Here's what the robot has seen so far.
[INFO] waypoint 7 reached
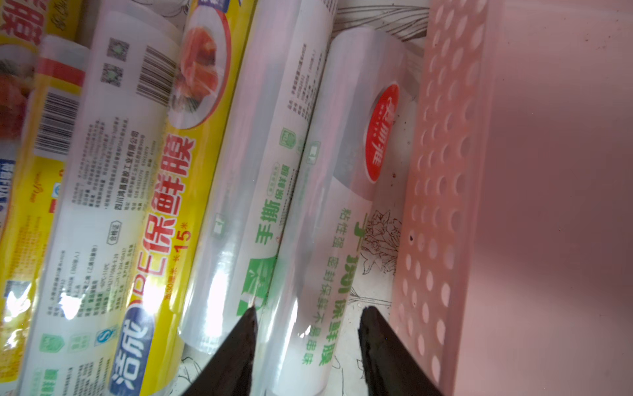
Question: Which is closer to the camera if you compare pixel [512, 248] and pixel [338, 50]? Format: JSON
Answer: {"value": "pixel [338, 50]"}

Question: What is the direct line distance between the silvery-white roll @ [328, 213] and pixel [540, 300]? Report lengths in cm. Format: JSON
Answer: {"value_cm": 17.0}

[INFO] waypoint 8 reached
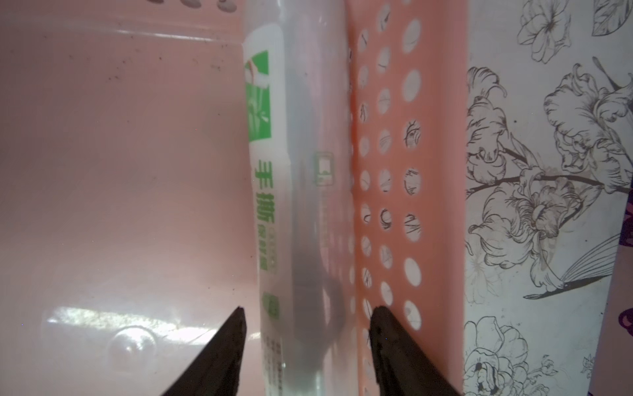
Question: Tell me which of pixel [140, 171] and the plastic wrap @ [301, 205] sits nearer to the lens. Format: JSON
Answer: {"value": "plastic wrap @ [301, 205]"}

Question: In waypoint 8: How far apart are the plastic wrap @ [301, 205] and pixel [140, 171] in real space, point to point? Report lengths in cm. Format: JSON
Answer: {"value_cm": 9.0}

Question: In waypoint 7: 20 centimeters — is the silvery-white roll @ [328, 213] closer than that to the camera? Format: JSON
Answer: {"value": true}

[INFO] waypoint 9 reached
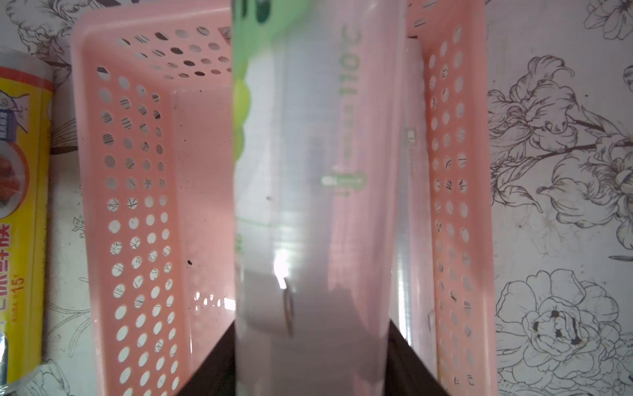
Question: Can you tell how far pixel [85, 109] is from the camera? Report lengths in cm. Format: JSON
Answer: {"value_cm": 14.8}

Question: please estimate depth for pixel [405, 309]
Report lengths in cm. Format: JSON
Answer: {"value_cm": 16.9}

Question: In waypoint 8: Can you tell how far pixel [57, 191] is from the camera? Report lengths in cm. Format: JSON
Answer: {"value_cm": 10.7}

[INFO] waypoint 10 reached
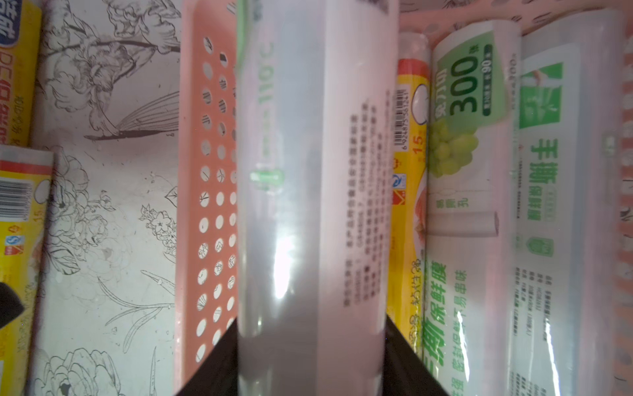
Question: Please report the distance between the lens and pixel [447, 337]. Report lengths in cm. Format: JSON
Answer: {"value_cm": 13.4}

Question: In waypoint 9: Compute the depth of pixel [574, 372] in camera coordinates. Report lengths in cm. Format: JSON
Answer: {"value_cm": 20.2}

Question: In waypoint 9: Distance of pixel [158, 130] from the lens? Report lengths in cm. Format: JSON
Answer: {"value_cm": 20.4}

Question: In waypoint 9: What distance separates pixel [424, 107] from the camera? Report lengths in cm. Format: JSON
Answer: {"value_cm": 17.1}

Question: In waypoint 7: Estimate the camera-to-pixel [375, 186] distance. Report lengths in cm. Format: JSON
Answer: {"value_cm": 13.0}

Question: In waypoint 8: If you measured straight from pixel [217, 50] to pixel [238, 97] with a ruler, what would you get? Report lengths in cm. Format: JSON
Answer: {"value_cm": 2.4}

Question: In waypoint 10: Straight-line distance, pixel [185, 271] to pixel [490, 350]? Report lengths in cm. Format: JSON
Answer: {"value_cm": 17.8}

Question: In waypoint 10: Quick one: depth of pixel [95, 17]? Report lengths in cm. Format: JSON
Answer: {"value_cm": 23.8}

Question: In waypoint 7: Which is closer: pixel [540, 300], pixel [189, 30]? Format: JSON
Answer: {"value": "pixel [189, 30]"}

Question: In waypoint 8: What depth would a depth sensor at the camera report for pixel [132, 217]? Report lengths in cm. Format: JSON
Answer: {"value_cm": 11.5}

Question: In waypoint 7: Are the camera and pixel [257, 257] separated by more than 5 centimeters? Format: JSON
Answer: {"value": true}

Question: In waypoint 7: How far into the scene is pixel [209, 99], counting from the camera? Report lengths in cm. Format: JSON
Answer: {"value_cm": 13.2}

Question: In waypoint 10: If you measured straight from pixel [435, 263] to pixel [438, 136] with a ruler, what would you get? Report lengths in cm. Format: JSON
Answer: {"value_cm": 7.6}

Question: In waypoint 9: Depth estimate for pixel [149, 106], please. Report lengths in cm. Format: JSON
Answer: {"value_cm": 19.5}

